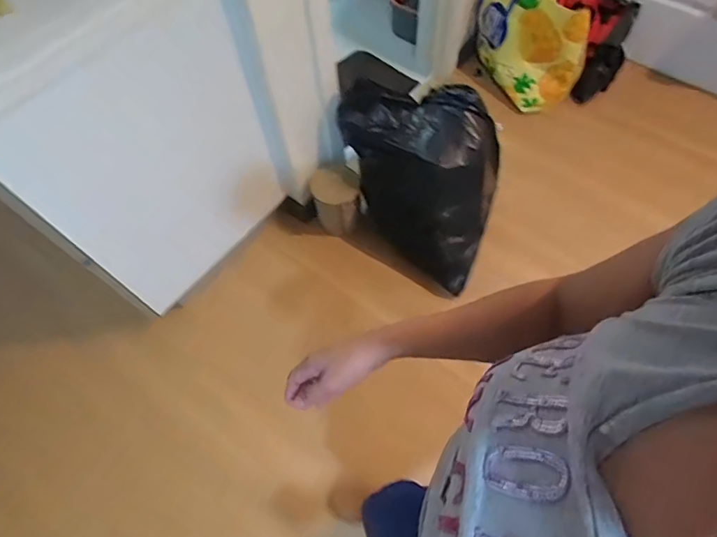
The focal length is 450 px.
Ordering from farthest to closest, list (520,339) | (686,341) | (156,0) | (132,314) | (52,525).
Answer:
(132,314) → (52,525) → (156,0) → (520,339) → (686,341)

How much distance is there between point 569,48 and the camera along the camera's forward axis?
1426 millimetres

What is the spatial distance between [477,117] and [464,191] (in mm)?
210

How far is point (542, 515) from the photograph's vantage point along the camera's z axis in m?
0.229

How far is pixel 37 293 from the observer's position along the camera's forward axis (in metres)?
1.383

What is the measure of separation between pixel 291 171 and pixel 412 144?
1.147 ft

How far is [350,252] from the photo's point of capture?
1.438m

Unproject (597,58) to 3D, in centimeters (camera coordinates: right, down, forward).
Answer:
(83.0, -72.9, 153.3)

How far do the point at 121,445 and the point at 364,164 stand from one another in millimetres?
1005

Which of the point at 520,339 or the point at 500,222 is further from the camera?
the point at 500,222

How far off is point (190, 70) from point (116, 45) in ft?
0.430

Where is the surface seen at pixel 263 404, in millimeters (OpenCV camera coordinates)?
(-258, 371, 1230)

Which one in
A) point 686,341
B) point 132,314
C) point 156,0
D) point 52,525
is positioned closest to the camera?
point 686,341

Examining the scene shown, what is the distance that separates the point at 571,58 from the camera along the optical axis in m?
1.461

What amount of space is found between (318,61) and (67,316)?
103.9cm

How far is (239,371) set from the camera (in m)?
1.280

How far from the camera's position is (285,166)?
1256 mm

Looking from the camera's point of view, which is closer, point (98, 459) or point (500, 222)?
point (98, 459)

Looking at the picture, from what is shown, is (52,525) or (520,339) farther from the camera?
(52,525)

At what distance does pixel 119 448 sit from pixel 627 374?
1283mm

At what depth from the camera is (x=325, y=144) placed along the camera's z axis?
53.18 inches

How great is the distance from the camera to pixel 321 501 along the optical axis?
109.7 centimetres

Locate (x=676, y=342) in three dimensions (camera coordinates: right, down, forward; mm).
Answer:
(148, 34, 205)
